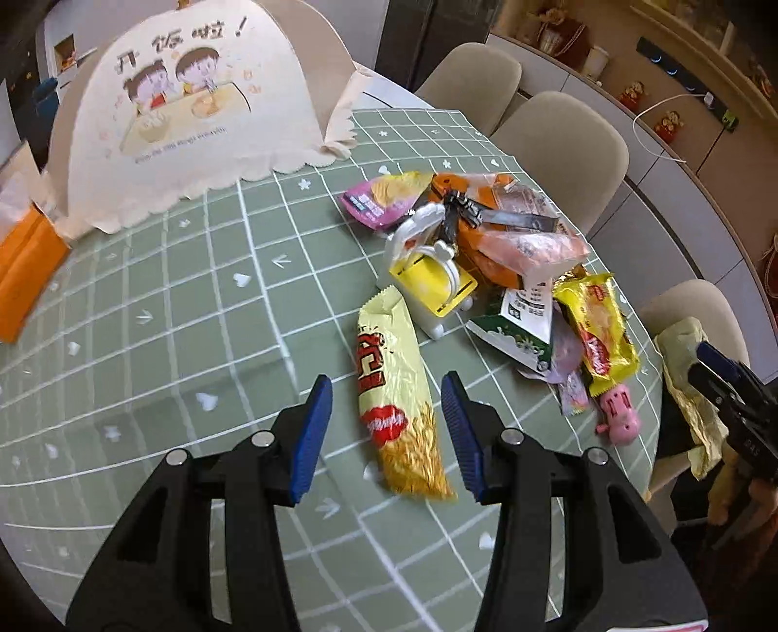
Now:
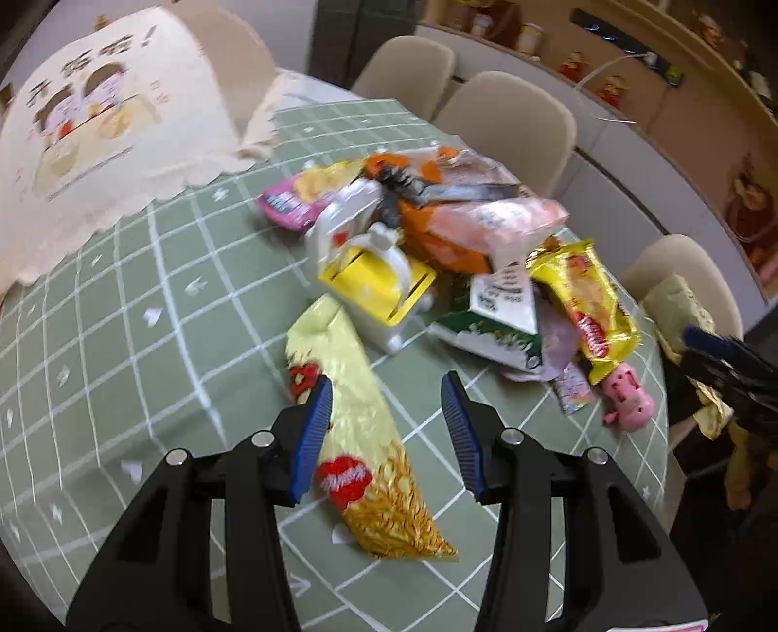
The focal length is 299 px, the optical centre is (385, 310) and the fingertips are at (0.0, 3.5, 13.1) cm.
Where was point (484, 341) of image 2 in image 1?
[507, 341]
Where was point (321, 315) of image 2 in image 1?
[386, 300]
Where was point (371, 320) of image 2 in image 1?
[424, 311]
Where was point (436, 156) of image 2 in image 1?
[493, 182]
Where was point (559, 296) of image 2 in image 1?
[575, 317]
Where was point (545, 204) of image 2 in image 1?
[573, 241]
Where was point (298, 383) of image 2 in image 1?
[365, 347]
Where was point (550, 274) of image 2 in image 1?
[571, 298]
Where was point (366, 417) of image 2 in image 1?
[411, 380]
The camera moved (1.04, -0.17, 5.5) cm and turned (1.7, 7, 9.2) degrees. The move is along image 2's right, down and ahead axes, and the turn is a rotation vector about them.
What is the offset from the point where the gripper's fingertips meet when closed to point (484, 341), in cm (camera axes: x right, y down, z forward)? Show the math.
Match in image 1: (507, 341)
Lens distortion: too large to triangulate
Estimated depth ≈ 18.4 cm
Right of the camera ≈ 6.3 cm
Down from the camera ≈ 2.0 cm
From the fingertips = (right, down, depth) - fingertips = (6.3, 2.0, 18.4) - (0.0, 3.5, 13.1) = (6.3, -1.5, 5.3) cm
Between the fingers? no
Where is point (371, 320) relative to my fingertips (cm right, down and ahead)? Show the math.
Match in image 1: (424, 311)
Lens distortion: small
Corrected for the turn = (424, 311) rotated by (-1.7, -7, -9.2) degrees = (388, 317)
Parallax in x = 388 - 371 = 17 px
Pixels from centre = 388 - 385 = 3 px
Depth = (focal length · move right - pixels from centre · move ahead) / parallax = (299 · 1.04 - 3 · 5.5) / 17 = (310.96 - 16.5) / 17 = 294.46 / 17 = 17.3 cm
Right of the camera = (x - centre x) · depth / focal length = (371 - 385) · 17.3 / 299 = -0.8 cm
Down from the camera = (y - centre y) · depth / focal length = (320 - 310) · 17.3 / 299 = 0.6 cm
From the fingertips = (right, down, depth) - fingertips = (-0.8, 0.6, 17.3) - (0.0, 3.5, 13.1) = (-0.8, -2.9, 4.2) cm
Between the fingers? no
